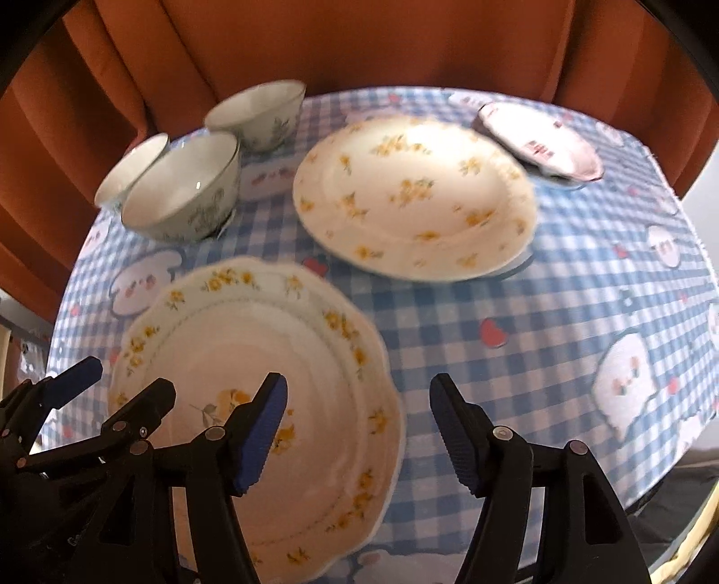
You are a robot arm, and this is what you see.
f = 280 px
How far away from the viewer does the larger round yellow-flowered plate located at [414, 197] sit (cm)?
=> About 22.5 cm from the camera.
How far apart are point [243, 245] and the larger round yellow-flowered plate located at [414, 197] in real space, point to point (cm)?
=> I get 15.7 cm.
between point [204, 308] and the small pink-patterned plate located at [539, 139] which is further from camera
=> The more distant is the small pink-patterned plate located at [539, 139].
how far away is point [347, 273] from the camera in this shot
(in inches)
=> 8.1 in.
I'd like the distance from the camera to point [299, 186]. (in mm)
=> It's about 205 mm away.
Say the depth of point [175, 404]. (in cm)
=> Close to 16.0 cm.
